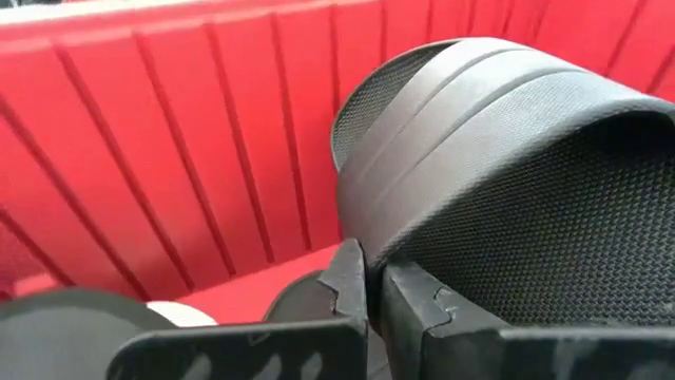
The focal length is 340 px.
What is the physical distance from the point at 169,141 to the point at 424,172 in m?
0.156

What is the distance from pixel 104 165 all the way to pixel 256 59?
0.100m

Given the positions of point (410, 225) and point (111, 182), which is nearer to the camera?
point (410, 225)

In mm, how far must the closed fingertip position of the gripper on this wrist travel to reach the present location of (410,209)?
28

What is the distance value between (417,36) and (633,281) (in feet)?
0.564

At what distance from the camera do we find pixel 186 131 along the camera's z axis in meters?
0.190

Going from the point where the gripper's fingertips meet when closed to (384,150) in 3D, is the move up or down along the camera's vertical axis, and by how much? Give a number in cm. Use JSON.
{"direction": "up", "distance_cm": 3.3}

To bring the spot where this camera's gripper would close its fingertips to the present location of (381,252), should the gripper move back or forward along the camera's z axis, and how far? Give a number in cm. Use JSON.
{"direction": "back", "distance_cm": 1.9}

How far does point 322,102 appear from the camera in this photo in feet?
0.705

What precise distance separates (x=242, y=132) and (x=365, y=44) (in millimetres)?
91

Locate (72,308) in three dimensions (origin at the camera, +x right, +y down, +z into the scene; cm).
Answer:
(-11.5, 4.9, 14.4)

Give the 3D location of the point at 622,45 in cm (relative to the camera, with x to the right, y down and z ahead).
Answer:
(19.0, -9.9, 22.7)

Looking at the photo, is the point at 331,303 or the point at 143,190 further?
the point at 143,190

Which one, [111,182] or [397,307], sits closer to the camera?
[397,307]

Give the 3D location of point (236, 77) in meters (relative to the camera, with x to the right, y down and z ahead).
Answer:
(-0.056, -0.063, 0.185)

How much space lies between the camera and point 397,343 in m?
0.078

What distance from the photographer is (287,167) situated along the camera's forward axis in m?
0.232

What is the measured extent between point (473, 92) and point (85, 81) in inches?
6.73

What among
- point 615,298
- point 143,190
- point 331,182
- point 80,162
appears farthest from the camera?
point 331,182

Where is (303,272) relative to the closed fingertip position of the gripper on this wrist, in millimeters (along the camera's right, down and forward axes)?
(-41, 46, 171)

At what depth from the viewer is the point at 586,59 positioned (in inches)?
9.77

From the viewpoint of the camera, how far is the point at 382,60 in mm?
215

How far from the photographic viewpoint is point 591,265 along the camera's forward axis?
12.2 cm

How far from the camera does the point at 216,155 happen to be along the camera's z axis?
20.6cm

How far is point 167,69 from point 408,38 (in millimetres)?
142

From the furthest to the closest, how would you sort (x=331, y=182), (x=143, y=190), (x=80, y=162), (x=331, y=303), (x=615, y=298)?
(x=331, y=182)
(x=143, y=190)
(x=80, y=162)
(x=615, y=298)
(x=331, y=303)

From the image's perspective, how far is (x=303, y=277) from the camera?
0.257 metres
